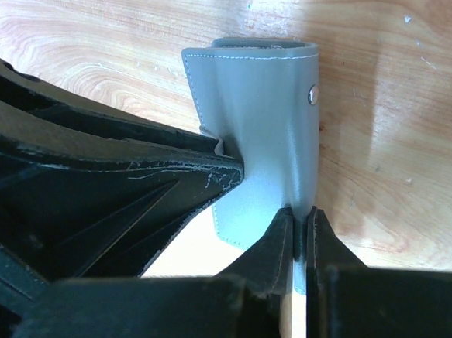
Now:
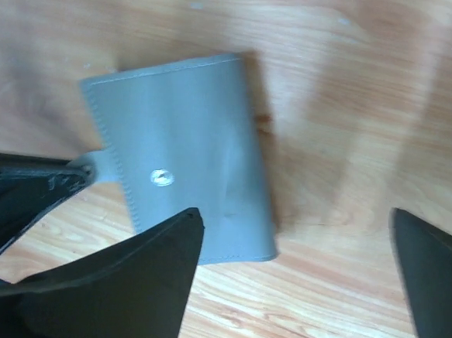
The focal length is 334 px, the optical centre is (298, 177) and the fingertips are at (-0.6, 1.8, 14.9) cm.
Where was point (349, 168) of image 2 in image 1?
[406, 189]
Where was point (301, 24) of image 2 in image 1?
[359, 24]
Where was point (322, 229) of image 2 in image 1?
[372, 253]
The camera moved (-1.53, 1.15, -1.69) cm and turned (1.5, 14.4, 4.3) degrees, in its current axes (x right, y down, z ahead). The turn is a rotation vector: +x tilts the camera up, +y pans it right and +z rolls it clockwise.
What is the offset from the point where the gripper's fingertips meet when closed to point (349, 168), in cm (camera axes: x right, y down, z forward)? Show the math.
In image 1: (406, 189)
Lens distortion: small
With the camera's turn undone = (406, 189) rotated by (-1.5, -14.4, -4.3) degrees = (320, 192)
Disparity in x = 320 − 349 = -29 px
Pixels from centre = 320 − 298 = 22 px
Depth = (focal length × move right − pixels from centre × move ahead) ÷ disparity = (334 × (-1.53) − 22 × (-1.69)) ÷ (-29) = (-511.02 − (-37.18)) ÷ (-29) = -473.84 ÷ (-29) = 16.3 cm
Right of the camera = (x − centre x) × depth ÷ focal length = (349 − 298) × 16.3 ÷ 334 = 2.5 cm
Down from the camera = (y − centre y) × depth ÷ focal length = (168 − 177) × 16.3 ÷ 334 = -0.4 cm
Offset = (right, down, depth) − fingertips = (2.5, -0.4, 16.3) − (-0.6, 1.8, 14.9) = (3.1, -2.2, 1.4) cm
Is that point where the fingertips would close? no
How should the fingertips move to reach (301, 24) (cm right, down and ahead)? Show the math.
In image 1: (359, 24)
Lens distortion: small
With the camera's turn undone = (359, 24) rotated by (-1.5, -14.4, -4.3) degrees = (263, 35)
Disparity in x = 263 − 301 = -38 px
Pixels from centre = 263 − 298 = -35 px
Depth = (focal length × move right − pixels from centre × move ahead) ÷ disparity = (334 × (-1.53) − (-35) × (-1.69)) ÷ (-38) = (-511.02 − 59.15) ÷ (-38) = -570.17 ÷ (-38) = 15.0 cm
Right of the camera = (x − centre x) × depth ÷ focal length = (301 − 298) × 15.0 ÷ 334 = 0.1 cm
Down from the camera = (y − centre y) × depth ÷ focal length = (24 − 177) × 15.0 ÷ 334 = -6.9 cm
Offset = (right, down, depth) − fingertips = (0.1, -6.9, 15.0) − (-0.6, 1.8, 14.9) = (0.7, -8.7, 0.1) cm
Is that point where the fingertips would close? no
